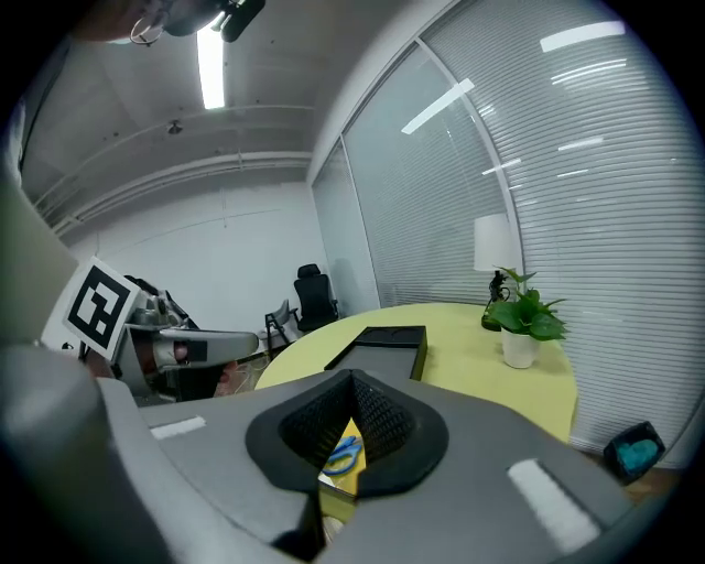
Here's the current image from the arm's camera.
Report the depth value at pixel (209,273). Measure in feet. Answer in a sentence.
The distance between the camera and pixel (209,273) comes out to 6.4 feet.

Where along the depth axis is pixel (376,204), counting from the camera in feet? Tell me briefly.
The camera sees pixel (376,204) at a depth of 4.1 feet.

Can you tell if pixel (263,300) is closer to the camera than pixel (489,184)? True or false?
false

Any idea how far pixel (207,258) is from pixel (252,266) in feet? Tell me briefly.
Between pixel (207,258) and pixel (252,266), the distance is 2.3 feet.

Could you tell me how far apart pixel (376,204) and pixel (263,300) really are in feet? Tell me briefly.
The distance from pixel (376,204) to pixel (263,300) is 6.7 feet.

